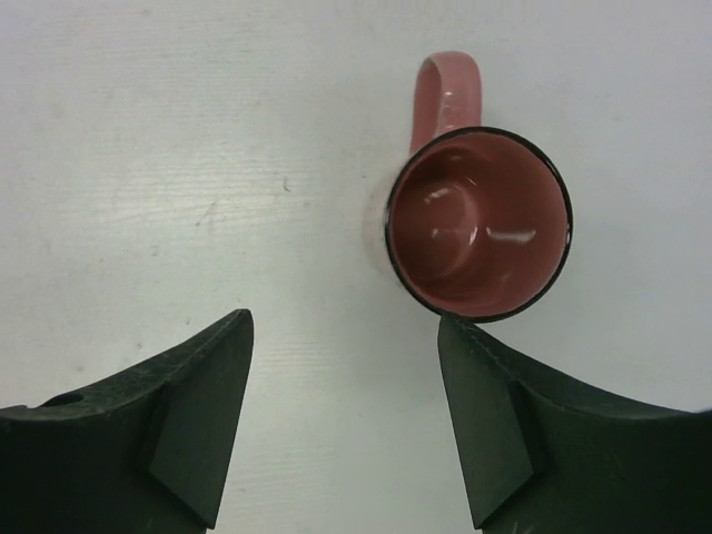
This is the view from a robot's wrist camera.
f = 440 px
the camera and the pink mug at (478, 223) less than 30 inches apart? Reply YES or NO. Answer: YES.
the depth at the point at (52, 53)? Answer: 11.2 inches.
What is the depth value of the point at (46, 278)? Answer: 11.6 inches.
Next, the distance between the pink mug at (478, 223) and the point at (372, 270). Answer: 3.1 inches.
